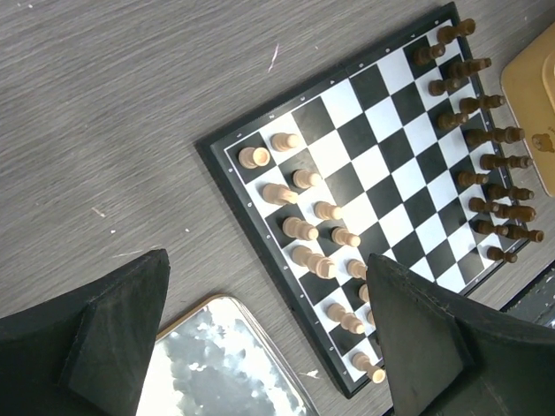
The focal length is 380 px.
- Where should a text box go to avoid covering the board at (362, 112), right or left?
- left
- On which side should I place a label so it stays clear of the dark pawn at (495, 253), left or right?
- left
